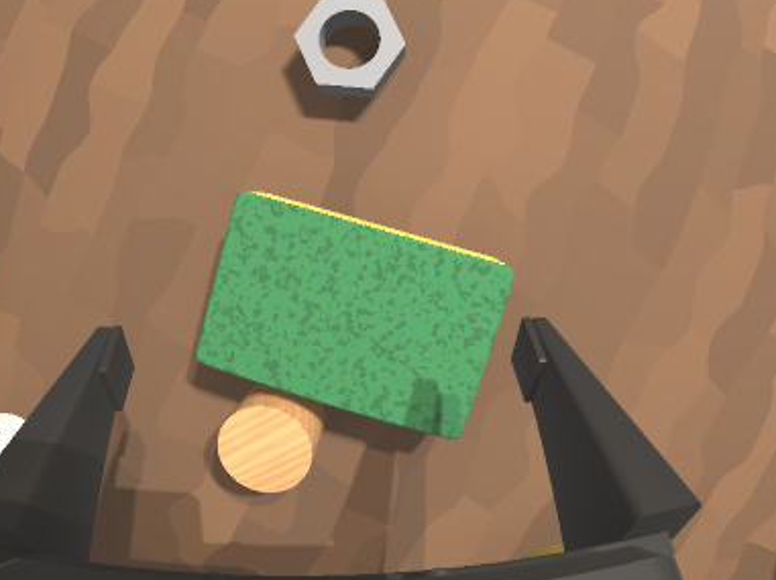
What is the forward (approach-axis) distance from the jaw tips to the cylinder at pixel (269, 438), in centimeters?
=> 2.4 cm
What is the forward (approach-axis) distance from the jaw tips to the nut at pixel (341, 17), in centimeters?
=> 13.1 cm
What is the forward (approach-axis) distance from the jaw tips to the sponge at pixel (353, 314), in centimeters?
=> 4.8 cm
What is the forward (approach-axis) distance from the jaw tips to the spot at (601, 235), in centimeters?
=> 8.2 cm
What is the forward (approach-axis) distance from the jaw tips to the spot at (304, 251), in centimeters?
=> 6.2 cm
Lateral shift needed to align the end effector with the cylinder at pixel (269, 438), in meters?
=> Left by 0.019 m
